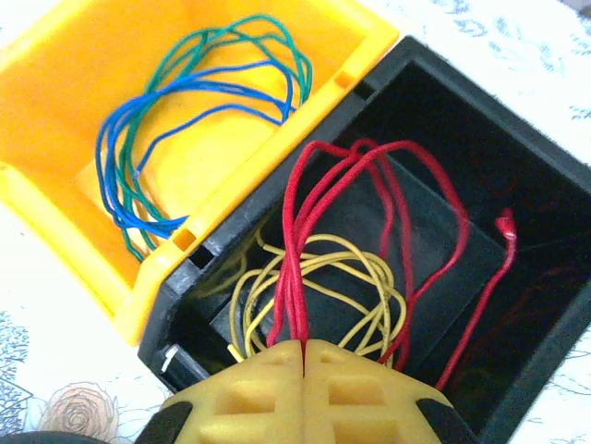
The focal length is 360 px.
Operator: Can you estimate how far point 449,246 is from the yellow plastic bin at 55,92 (millimetres)? Leave out the unit.
Robot: 219
Operator: Of the yellow plastic bin at 55,92 and point 449,246, which one is farther from the camera?
Robot: point 449,246
Operator: What depth would a depth sensor at the camera report for the black plastic bin at 443,103 (millimetres)? Leave out the unit.
Robot: 153
Operator: Along the viewing direction, how far away is point 228,237 (millimetres)? Leave out the unit.
Robot: 129
Operator: Can you estimate how far point 112,210 is from the black plastic bin at 443,103 (millimetres)? Leave out the unit.
Robot: 171
Operator: Estimate the true distance between point 38,347 and point 228,237. Give it in millimetres. Leave out the unit.
Robot: 150
